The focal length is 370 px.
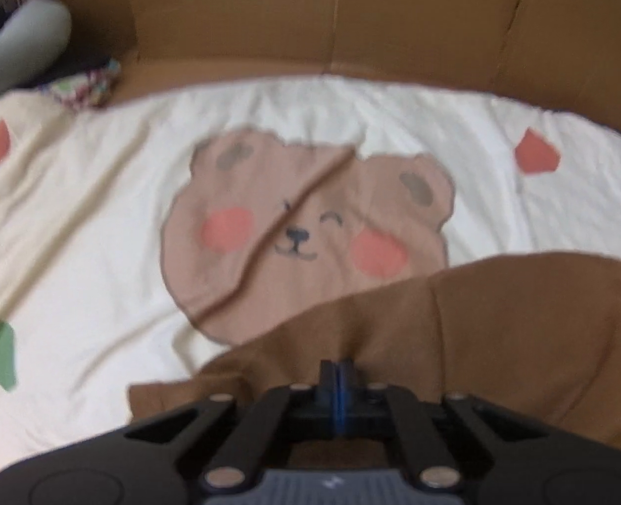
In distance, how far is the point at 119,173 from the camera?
295mm

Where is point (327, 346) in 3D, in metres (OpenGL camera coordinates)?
(0.007, -0.040, -0.153)

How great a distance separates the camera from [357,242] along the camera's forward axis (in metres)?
0.263

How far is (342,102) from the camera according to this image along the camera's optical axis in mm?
370

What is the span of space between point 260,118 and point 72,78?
31.1cm

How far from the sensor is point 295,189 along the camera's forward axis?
0.288 meters

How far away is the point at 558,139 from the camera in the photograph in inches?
14.38

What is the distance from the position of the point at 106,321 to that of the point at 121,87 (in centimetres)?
39.0

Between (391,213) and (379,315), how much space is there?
0.133m

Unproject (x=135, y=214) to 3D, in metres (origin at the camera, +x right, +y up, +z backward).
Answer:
(-0.141, 0.033, -0.271)

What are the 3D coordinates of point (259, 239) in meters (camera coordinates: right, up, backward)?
(-0.037, 0.010, -0.261)

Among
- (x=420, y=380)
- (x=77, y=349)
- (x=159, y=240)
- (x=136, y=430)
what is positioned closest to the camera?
(x=136, y=430)

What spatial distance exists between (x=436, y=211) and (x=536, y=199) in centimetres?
12.0

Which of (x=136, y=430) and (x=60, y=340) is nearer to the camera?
(x=136, y=430)

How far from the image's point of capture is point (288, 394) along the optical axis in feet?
0.308

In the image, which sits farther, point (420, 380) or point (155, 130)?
point (155, 130)

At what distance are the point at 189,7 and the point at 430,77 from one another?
339mm

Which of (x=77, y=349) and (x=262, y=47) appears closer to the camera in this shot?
(x=77, y=349)

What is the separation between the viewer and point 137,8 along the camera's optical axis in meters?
0.398

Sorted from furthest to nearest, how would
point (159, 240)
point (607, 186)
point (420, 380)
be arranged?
1. point (607, 186)
2. point (159, 240)
3. point (420, 380)

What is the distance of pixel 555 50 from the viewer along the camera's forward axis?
329 mm

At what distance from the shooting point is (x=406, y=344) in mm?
153

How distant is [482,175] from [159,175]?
0.962 ft
